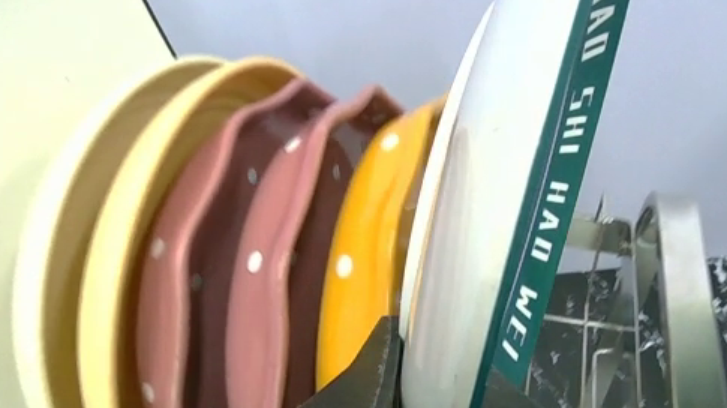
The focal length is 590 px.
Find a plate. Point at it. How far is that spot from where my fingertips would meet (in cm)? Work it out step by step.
Where the fingertips would meet: at (429, 336), depth ≈ 14.9 cm
Plate: at (72, 188), depth ≈ 17.9 cm
Ahead = object depth − fingertip depth = 17.9 − 14.9 = 3.0 cm
Right of the fingertips ≈ -11.0 cm
Down from the fingertips ≈ -4.2 cm
Distance = √(ahead² + right² + down²) = √(3.0² + (-11.0)² + (-4.2)²) = 12.2 cm
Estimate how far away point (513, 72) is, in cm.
7.9
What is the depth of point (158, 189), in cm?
17.7
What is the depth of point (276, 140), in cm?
20.9
